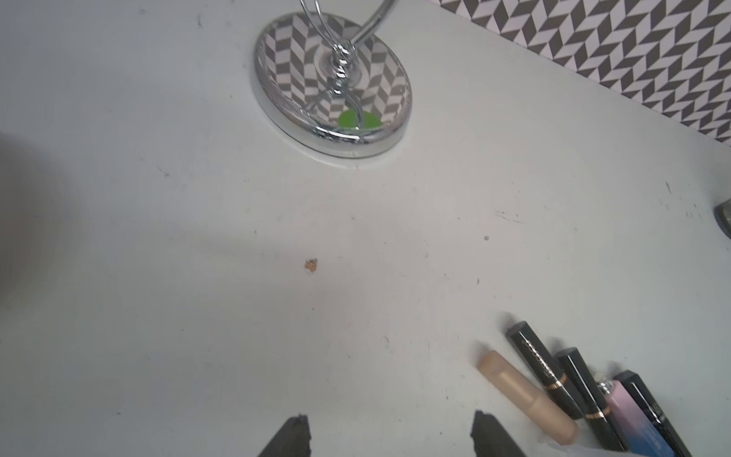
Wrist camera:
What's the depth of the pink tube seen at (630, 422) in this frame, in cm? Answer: 23.4 cm
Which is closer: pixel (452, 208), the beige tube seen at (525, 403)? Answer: the beige tube seen at (525, 403)
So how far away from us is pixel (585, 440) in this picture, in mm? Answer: 235 mm
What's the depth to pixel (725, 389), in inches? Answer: 11.9 in
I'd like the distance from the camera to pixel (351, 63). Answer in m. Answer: 0.318 m
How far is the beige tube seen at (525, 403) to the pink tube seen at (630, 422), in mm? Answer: 104 mm
